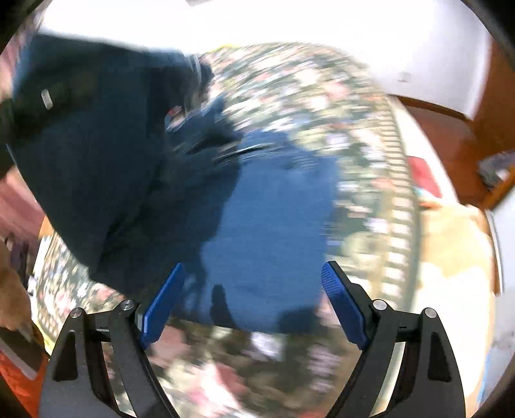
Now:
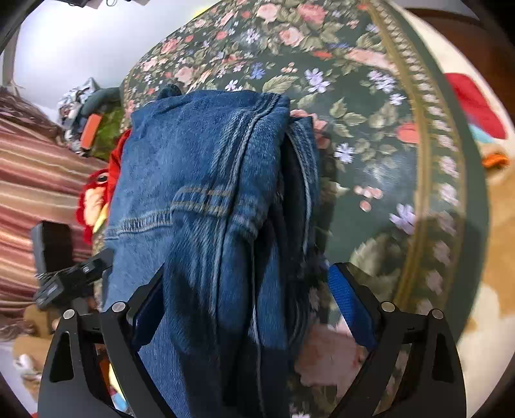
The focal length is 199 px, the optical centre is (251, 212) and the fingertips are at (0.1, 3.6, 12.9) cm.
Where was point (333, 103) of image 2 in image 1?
[339, 158]
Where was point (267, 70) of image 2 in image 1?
[302, 123]
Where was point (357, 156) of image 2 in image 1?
[349, 189]
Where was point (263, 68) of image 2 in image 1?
[300, 120]
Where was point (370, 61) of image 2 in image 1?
[367, 139]
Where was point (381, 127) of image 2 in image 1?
[367, 177]
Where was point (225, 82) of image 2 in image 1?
[269, 119]
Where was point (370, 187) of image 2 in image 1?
[355, 206]
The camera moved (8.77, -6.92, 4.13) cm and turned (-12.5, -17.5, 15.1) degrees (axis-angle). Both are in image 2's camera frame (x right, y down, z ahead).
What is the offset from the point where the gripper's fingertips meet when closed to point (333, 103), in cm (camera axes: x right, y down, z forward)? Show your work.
Match in image 1: (339, 158)
Lens distortion: significant, but it mostly cancels in the depth
With the camera's turn undone = (339, 158) rotated by (12.5, 17.5, -15.1) degrees = (411, 50)
Parallax in x = 411 - 333 = 78 px
Pixels from centre = 411 - 251 = 160 px
Depth = (focal length × move right - pixels from centre × move ahead) / parallax = (199 × 8.77 - 160 × 4.13) / 78 = (1745.23 - 660.8) / 78 = 1084.43 / 78 = 13.9 cm
Right of the camera ≈ 6.9 cm
Down from the camera ≈ -9.1 cm
From the fingertips = (right, down, depth) - fingertips = (6.9, -9.1, 13.9) - (0.1, 3.6, 12.9) = (6.8, -12.7, 1.0) cm
Between the fingers? no
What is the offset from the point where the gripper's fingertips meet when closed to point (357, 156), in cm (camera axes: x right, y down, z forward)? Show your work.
Match in image 1: (349, 189)
Lens distortion: too large to triangulate
Estimated depth ≈ 12.0 cm
Right of the camera ≈ 7.3 cm
Down from the camera ≈ -3.9 cm
From the fingertips = (right, down, depth) - fingertips = (7.3, -3.9, 12.0) - (0.1, 3.6, 12.9) = (7.2, -7.5, -0.9) cm
Between the fingers? no
